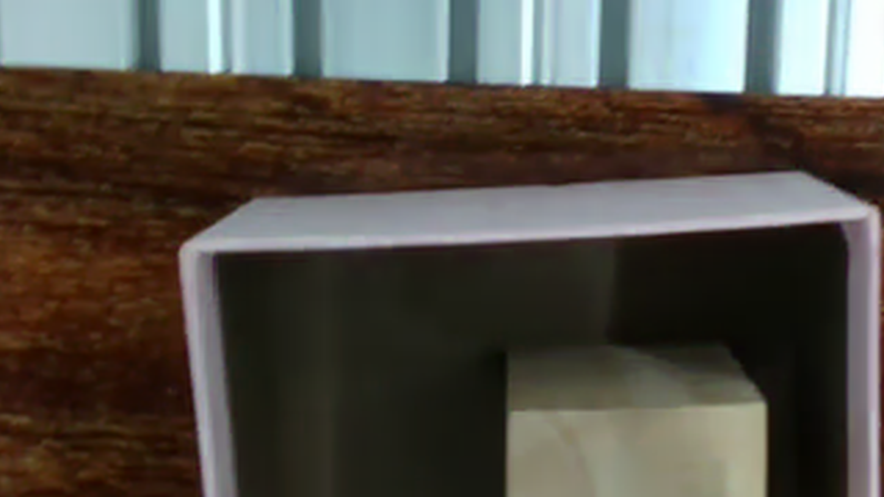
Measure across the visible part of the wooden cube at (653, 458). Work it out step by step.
Real span: about 5.9 cm
Edges: (506, 458), (766, 458)
Span in pixels = 766 - 506 = 260 px
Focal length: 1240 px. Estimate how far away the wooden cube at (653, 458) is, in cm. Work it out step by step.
Distance = focal length * real span / span in pixels = 1240 * 5.9 / 260 = 28.1 cm
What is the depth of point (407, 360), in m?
0.337
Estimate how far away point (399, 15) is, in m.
0.327
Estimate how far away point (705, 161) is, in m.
0.340
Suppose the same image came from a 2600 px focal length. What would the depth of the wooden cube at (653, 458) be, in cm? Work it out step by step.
Distance = focal length * real span / span in pixels = 2600 * 5.9 / 260 = 59.0 cm
